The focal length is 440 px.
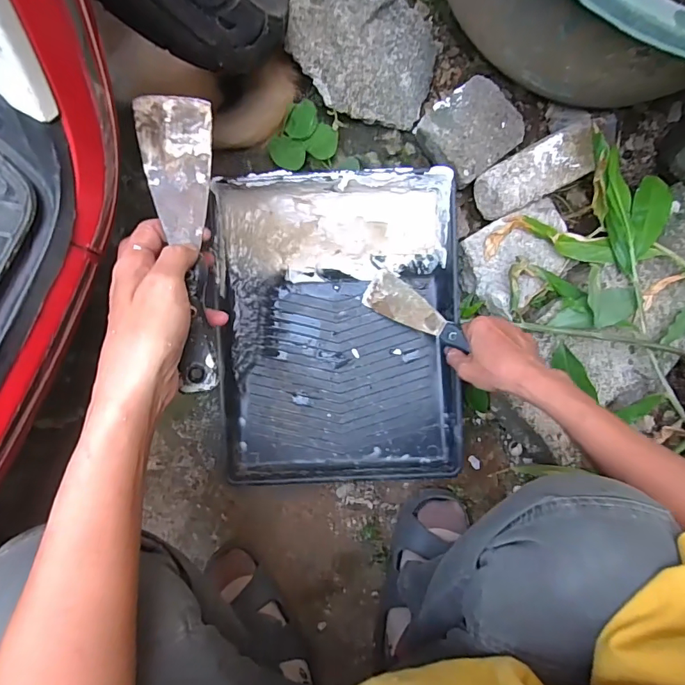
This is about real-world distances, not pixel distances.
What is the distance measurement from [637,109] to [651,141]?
52 millimetres

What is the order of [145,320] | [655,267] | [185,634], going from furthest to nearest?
[655,267], [185,634], [145,320]

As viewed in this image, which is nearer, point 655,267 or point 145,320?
point 145,320

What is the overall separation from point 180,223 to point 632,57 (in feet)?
1.587

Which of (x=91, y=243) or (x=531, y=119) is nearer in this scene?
(x=91, y=243)

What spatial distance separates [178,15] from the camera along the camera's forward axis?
31.7 cm

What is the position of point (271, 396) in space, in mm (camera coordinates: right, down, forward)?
(-87, 66, 535)

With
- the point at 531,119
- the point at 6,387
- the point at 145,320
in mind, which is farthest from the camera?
the point at 531,119

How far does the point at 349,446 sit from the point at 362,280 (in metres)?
0.205

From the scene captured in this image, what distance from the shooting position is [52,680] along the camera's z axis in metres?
0.210

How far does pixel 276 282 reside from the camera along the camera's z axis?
1.776 ft

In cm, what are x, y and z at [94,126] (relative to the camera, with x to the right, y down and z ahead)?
(-14.0, -12.2, 24.6)

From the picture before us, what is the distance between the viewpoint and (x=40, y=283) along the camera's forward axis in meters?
0.266

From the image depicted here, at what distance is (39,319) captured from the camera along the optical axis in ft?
0.888

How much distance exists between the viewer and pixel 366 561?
59.7 centimetres

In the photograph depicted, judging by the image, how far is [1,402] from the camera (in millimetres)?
266

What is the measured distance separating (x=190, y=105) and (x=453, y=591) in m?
0.402

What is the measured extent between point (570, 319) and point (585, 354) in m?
0.055

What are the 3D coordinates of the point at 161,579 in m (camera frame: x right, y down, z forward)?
(-0.126, 0.164, 0.303)

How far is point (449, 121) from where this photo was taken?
1.875 feet

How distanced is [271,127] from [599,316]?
1.529 feet

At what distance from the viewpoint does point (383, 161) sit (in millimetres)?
602

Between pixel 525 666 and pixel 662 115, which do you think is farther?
pixel 662 115
